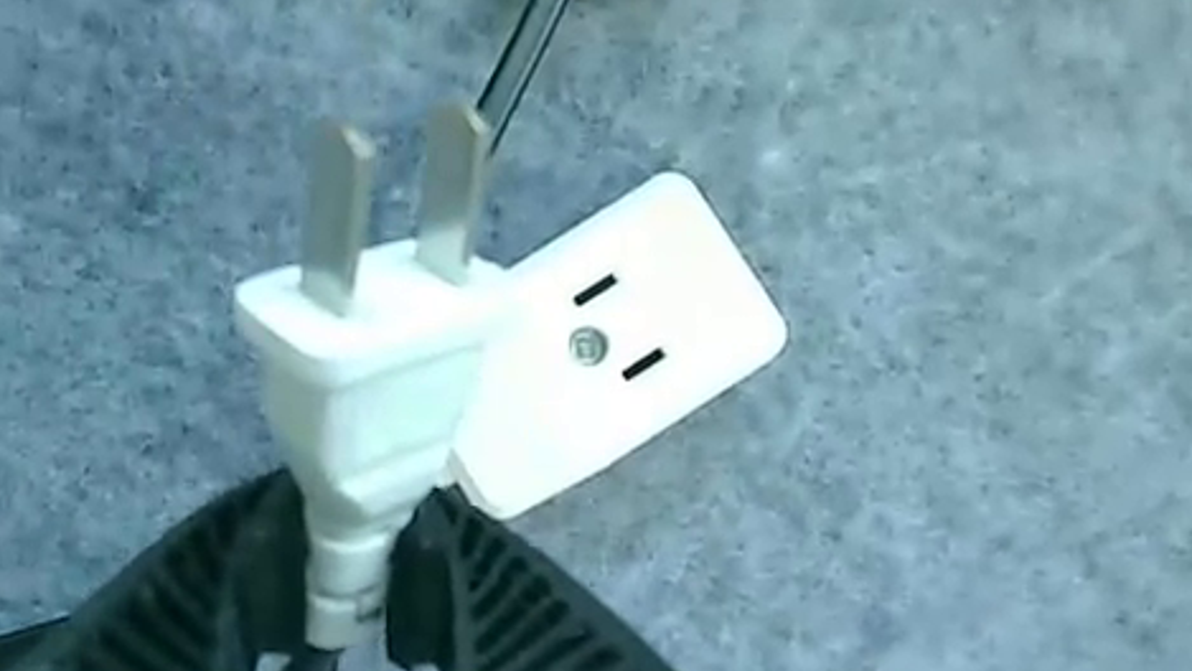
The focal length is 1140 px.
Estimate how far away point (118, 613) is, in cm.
10.0
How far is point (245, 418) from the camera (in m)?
0.167
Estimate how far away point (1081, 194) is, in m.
0.177
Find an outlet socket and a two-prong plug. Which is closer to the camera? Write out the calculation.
Outlet socket: pixel (623, 341), depth ≈ 15.2 cm
Two-prong plug: pixel (359, 364), depth ≈ 10.0 cm
Compare the depths: 10.0 < 15.2
Answer: two-prong plug
